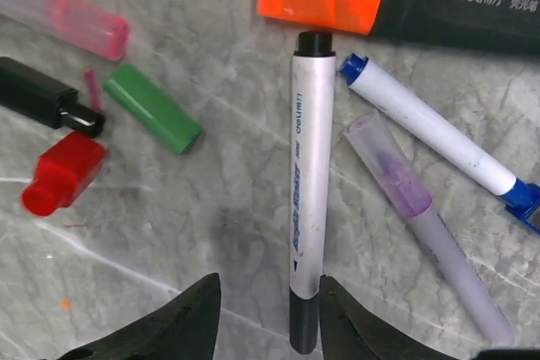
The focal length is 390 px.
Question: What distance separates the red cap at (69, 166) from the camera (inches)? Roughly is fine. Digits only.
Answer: 4

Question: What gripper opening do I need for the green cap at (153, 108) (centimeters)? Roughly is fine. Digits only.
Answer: 1

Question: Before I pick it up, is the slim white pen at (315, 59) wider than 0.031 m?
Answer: No

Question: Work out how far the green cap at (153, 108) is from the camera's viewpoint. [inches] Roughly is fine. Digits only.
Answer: 5

